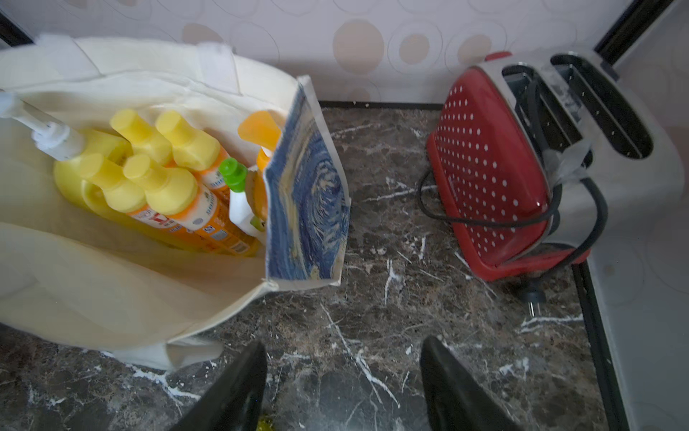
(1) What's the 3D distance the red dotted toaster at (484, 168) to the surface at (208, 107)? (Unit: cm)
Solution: roughly 34.0 cm
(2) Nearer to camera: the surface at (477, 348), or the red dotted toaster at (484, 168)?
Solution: the red dotted toaster at (484, 168)
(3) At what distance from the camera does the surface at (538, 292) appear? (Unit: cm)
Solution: roughly 34.1 cm
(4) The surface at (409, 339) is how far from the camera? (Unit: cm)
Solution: roughly 37.0 cm
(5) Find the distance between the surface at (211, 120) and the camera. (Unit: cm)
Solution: roughly 29.5 cm
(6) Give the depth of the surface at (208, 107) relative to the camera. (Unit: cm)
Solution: roughly 27.6 cm
